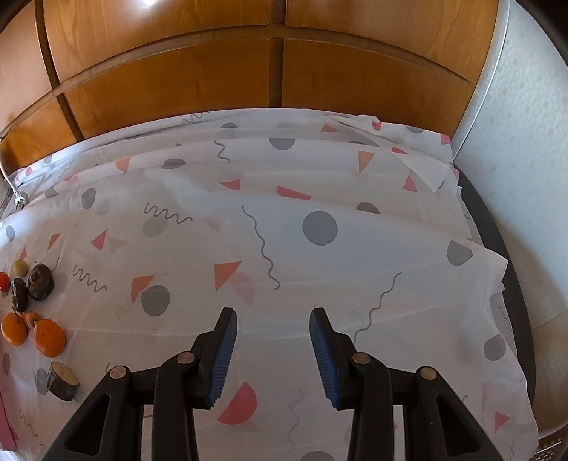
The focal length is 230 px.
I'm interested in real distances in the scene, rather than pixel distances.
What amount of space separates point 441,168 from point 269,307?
292mm

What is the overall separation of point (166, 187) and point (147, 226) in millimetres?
53

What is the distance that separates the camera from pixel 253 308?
0.180 meters

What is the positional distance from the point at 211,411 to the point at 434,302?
21.8cm

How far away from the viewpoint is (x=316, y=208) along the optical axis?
7.76 inches

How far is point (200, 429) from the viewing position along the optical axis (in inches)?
4.58

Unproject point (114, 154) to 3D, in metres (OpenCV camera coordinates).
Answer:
(-0.261, -0.126, 0.278)

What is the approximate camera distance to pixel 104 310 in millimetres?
163

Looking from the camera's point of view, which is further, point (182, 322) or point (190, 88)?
point (190, 88)

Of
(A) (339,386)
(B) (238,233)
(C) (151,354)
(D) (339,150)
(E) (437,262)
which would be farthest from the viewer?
(D) (339,150)

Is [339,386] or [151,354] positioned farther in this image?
[151,354]

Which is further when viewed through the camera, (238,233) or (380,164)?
(380,164)

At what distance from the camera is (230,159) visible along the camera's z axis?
256mm

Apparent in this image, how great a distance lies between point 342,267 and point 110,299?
8.78 inches

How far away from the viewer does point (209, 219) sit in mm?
229

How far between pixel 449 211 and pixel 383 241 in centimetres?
16.9

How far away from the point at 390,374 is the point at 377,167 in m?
0.254

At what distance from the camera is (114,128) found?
30.5 cm

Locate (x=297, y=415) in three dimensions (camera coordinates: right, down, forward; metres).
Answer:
(0.012, 0.135, 0.131)

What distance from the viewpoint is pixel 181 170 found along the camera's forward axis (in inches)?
9.73

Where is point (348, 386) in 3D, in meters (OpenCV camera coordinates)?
(0.022, 0.051, 0.062)

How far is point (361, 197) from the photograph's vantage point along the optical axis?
258 millimetres

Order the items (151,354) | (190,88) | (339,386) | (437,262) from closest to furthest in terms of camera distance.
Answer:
(339,386), (151,354), (437,262), (190,88)
